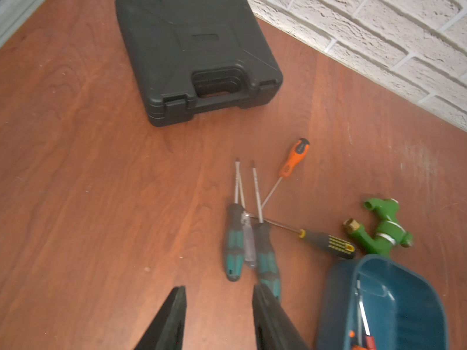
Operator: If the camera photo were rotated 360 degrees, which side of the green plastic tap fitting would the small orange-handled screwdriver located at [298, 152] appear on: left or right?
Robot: Left
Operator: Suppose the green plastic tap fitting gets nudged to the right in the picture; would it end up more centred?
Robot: No
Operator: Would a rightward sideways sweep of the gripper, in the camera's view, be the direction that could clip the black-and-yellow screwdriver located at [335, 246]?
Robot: Yes
